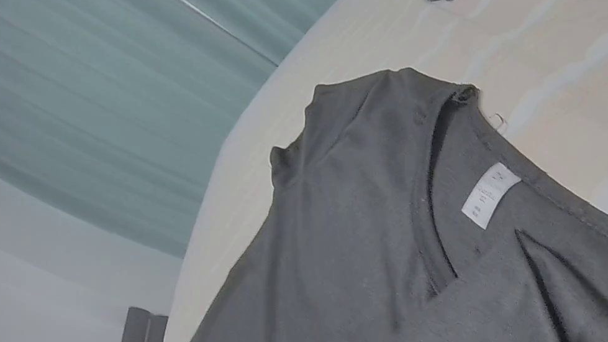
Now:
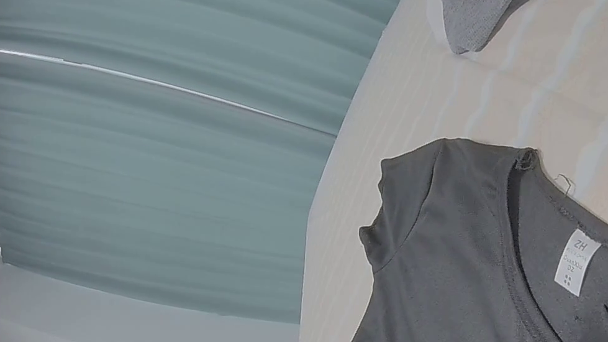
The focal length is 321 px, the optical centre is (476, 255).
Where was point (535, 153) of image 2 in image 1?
[475, 91]
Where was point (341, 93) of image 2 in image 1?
[299, 26]
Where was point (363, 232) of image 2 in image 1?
[275, 153]
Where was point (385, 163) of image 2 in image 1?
[320, 88]
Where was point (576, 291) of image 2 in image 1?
[482, 223]
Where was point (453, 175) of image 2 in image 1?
[385, 102]
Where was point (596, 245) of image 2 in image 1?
[515, 179]
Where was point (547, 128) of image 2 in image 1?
[495, 71]
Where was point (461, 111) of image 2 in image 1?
[414, 49]
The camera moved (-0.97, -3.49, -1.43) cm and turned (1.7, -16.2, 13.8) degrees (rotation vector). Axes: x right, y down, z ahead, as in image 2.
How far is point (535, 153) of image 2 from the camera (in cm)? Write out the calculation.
Same point in image 1: (475, 91)
Lens distortion: too large to triangulate
Depth: about 20.3 cm
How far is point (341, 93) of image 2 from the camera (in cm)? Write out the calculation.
Same point in image 1: (299, 26)
Lens distortion: too large to triangulate
Depth: about 135.5 cm
